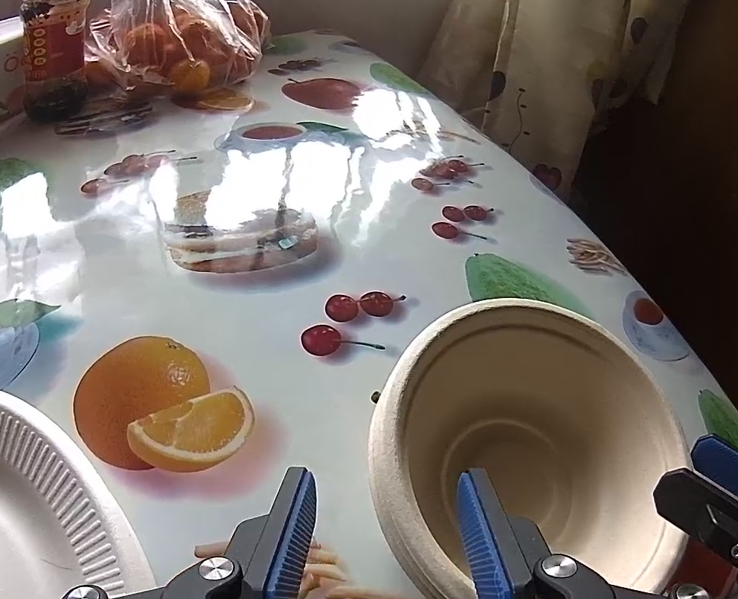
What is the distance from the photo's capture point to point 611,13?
463 millimetres

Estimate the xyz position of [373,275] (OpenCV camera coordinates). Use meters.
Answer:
(0.002, -0.014, 0.270)

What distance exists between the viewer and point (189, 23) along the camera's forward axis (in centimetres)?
35.8

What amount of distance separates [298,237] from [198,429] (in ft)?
0.453

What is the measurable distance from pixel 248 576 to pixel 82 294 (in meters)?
0.195

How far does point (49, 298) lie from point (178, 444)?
4.53 inches

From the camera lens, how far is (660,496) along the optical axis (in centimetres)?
12.4

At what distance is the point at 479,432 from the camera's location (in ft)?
0.594

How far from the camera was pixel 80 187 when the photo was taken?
0.266m

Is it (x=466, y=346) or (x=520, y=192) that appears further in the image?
(x=520, y=192)

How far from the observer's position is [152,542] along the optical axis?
0.459 ft

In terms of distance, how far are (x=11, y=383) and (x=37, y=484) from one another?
72mm

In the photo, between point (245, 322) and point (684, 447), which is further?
point (245, 322)

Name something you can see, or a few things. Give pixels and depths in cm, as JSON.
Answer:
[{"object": "curtain", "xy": [550, 15], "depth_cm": 48.6}, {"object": "fruit-print tablecloth", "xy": [252, 223], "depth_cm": 27.6}, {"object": "red-lidded jar", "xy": [55, 44], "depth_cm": 27.7}]

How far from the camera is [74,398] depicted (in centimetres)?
16.9

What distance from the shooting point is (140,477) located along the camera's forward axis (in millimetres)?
156

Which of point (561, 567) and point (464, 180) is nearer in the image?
point (561, 567)

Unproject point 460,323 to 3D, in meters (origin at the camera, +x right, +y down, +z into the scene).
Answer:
(0.034, 0.009, 0.168)
